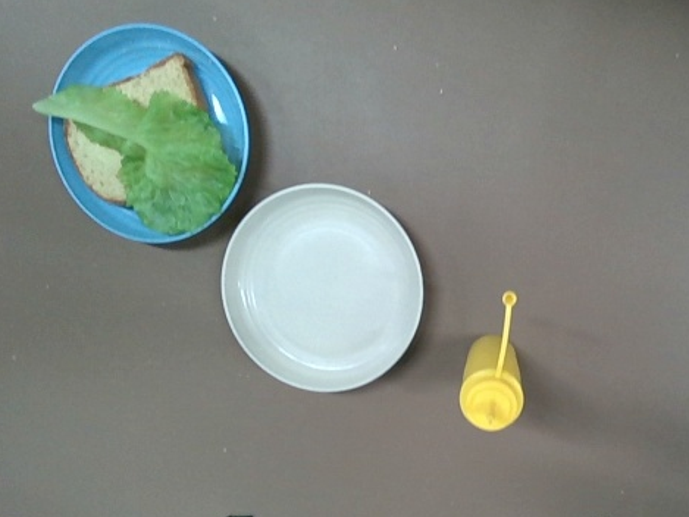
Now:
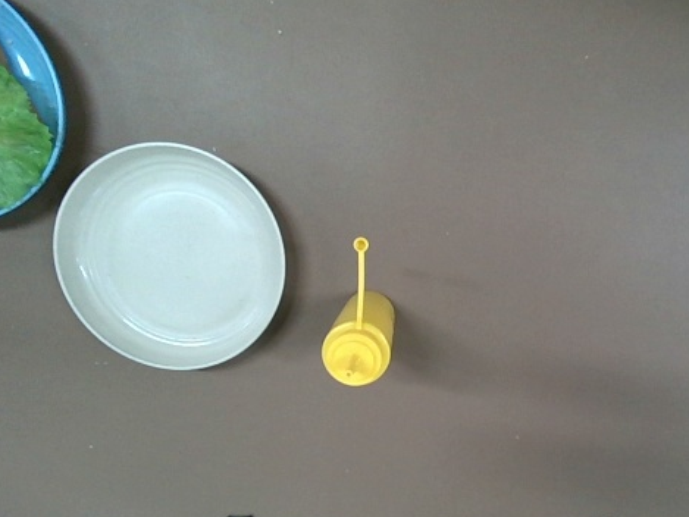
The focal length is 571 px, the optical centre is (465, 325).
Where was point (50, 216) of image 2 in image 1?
[220, 241]
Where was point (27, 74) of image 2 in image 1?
[220, 118]
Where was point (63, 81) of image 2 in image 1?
[251, 126]
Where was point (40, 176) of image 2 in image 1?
[220, 207]
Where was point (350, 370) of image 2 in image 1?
[490, 416]
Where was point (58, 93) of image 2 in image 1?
[246, 136]
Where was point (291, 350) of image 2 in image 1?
[416, 382]
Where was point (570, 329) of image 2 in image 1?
[688, 392]
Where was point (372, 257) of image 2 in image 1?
[501, 303]
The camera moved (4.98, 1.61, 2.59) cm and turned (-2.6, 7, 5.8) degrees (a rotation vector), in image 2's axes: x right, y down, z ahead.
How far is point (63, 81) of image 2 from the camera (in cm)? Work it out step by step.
Same point in image 1: (251, 126)
Lens distortion: small
Corrected for the turn = (251, 126) rotated by (2.6, -7, -5.8) degrees = (140, 112)
Shift in x = 140 - 63 = 77 px
Pixels from centre = 140 - 465 = -325 px
Depth = (focal length * move right - pixels from centre * move ahead) / shift = (571 * 4.98 - (-325) * 2.59) / 77 = (2843.58 - (-841.75)) / 77 = 3685.33 / 77 = 47.9 cm
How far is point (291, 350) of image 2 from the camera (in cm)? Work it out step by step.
Same point in image 1: (416, 382)
Lens distortion: small
Corrected for the turn = (416, 382) rotated by (2.6, -7, -5.8) degrees = (350, 365)
Shift in x = 350 - 291 = 59 px
Pixels from centre = 350 - 465 = -115 px
Depth = (focal length * move right - pixels from centre * move ahead) / shift = (571 * 4.98 - (-115) * 2.59) / 59 = (2843.58 - (-297.85)) / 59 = 3141.43 / 59 = 53.2 cm
